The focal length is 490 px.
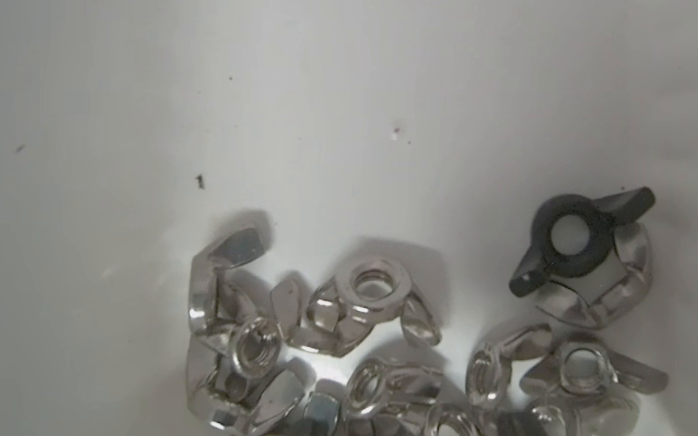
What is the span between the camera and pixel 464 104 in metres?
0.134

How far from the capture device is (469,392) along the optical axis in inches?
5.54

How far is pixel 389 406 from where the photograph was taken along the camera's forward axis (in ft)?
0.479

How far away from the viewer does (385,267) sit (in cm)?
14.3

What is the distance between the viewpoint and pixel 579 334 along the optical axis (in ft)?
0.444

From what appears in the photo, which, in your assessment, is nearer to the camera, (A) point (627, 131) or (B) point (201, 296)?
(A) point (627, 131)

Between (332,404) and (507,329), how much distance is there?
53 millimetres

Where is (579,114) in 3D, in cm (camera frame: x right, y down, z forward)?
(6.1, -2.6, 12.8)

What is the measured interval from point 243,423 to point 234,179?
0.217 ft

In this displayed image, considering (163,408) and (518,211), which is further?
(163,408)

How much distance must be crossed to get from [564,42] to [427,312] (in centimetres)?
7.8

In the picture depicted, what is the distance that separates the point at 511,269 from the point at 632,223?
3.2 centimetres

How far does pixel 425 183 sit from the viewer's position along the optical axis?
14.0 cm

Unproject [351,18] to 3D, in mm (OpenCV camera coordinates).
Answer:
(1, -53, 136)

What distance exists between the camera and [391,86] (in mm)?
137

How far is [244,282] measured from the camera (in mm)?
154

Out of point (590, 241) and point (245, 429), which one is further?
point (245, 429)

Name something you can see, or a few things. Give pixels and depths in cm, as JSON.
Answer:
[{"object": "black wing nut", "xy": [568, 245], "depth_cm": 13.3}]
